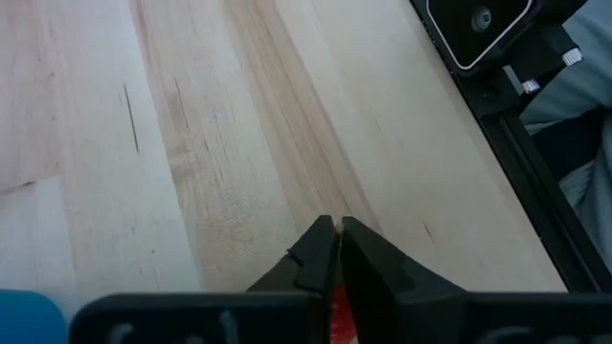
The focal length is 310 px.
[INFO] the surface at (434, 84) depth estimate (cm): 15.3
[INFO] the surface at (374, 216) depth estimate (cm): 13.4
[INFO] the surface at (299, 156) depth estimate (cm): 14.0
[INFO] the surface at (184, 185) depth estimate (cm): 13.3
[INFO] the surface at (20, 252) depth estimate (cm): 12.3
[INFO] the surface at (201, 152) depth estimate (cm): 13.8
